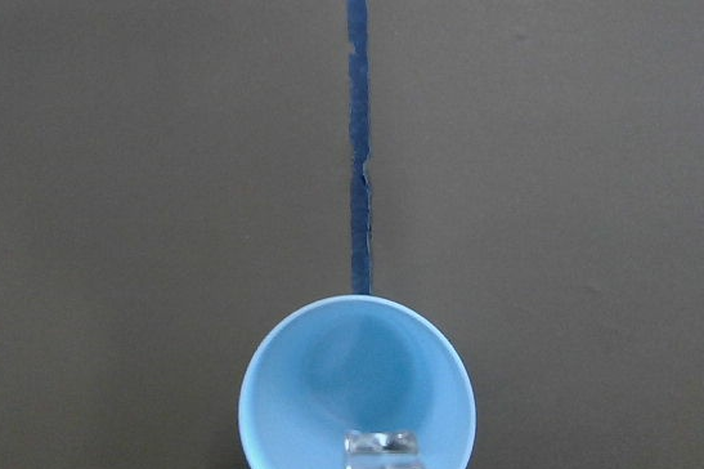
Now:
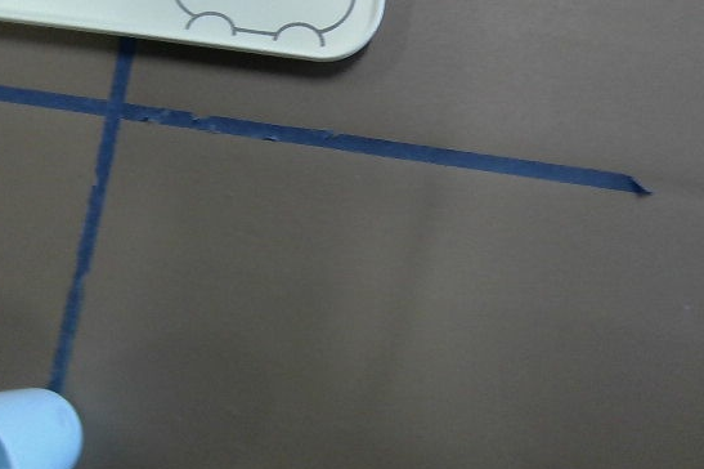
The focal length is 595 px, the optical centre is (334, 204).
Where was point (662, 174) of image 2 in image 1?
out of view
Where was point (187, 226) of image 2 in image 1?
[478, 80]
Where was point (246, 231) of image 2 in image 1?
[551, 72]
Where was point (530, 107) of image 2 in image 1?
out of view
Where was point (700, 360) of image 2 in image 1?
out of view
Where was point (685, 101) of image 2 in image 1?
out of view
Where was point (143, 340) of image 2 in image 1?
[457, 224]
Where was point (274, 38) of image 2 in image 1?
out of view
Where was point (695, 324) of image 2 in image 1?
out of view
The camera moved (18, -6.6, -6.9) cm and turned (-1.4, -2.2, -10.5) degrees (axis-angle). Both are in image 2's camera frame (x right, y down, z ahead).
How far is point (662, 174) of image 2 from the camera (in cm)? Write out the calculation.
Same point in image 1: out of view, so can't triangulate
Estimated depth ≈ 34.7 cm
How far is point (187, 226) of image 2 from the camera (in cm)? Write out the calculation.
Same point in image 1: (478, 80)
Lens distortion: small
Without the rotation = (478, 80) rotated by (1.4, 2.2, 10.5) degrees = (525, 94)
Parallax in x = 525 - 187 = 338 px
Pixels from centre = 525 - 334 = 191 px
Depth = (focal length × move right - pixels from centre × move ahead) / parallax = (595 × 18 - 191 × (-6.9)) / 338 = (10710 - (-1317.9)) / 338 = 12027.9 / 338 = 35.6 cm
